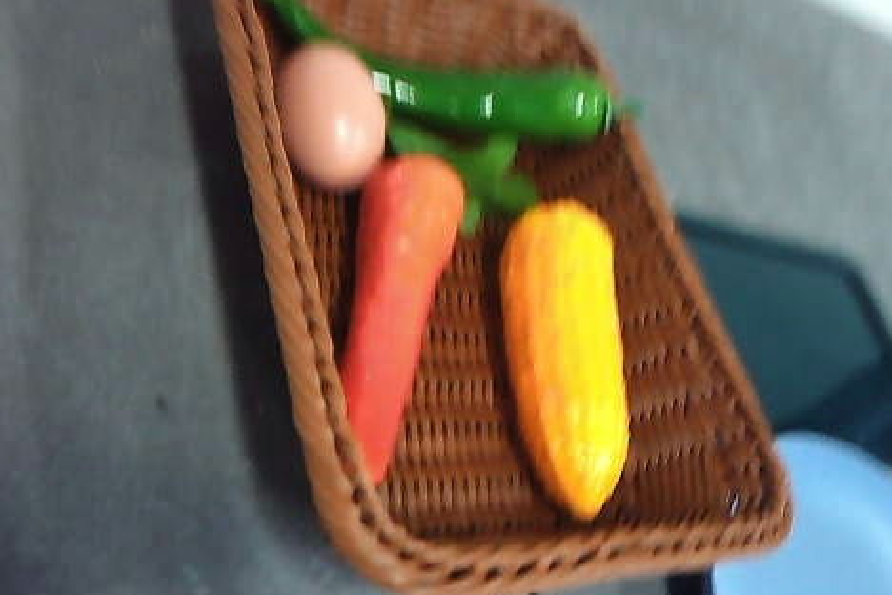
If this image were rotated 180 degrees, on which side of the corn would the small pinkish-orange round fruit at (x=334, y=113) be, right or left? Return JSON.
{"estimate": "right"}
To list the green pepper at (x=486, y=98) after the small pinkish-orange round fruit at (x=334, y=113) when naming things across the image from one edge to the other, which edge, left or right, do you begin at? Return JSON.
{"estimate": "left"}
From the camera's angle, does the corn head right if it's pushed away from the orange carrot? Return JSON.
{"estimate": "yes"}
